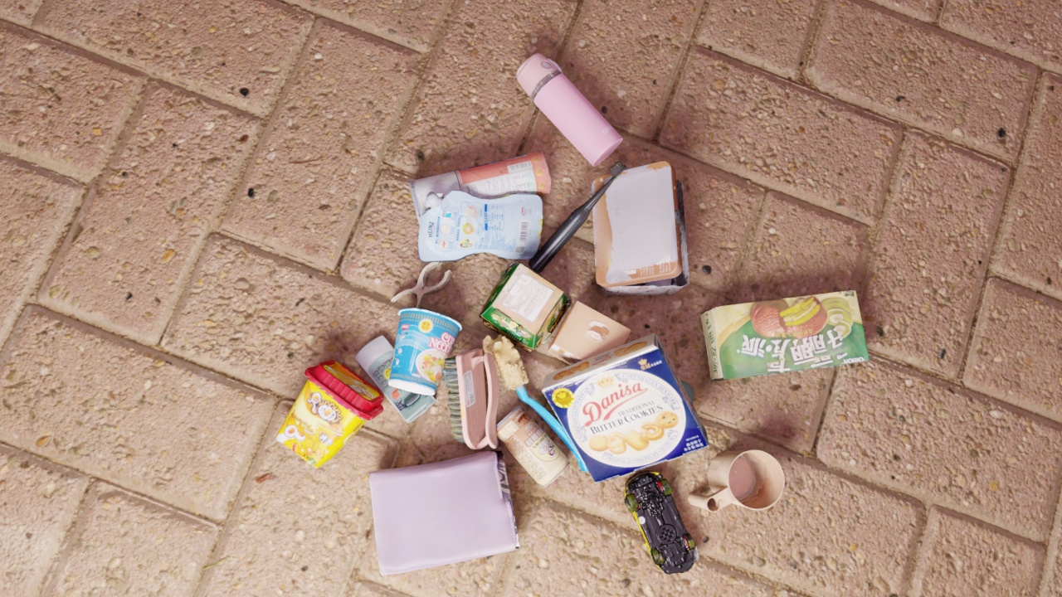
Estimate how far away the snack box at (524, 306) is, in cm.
114.8
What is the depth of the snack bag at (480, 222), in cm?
116.5
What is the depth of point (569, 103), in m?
1.202
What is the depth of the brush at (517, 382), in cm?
114.6
